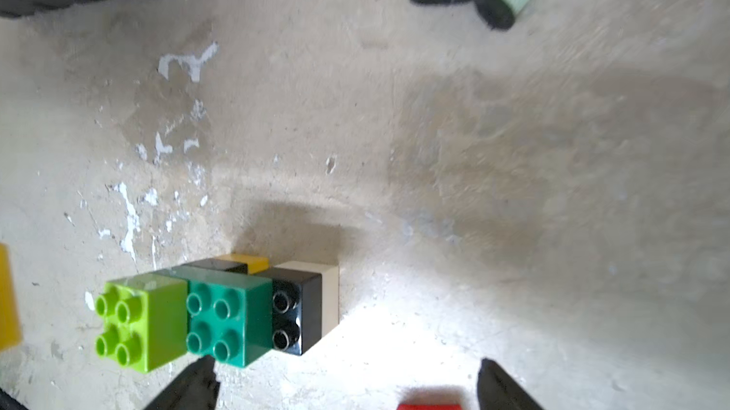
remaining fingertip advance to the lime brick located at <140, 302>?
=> roughly 37 mm
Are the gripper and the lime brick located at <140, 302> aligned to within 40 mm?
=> no
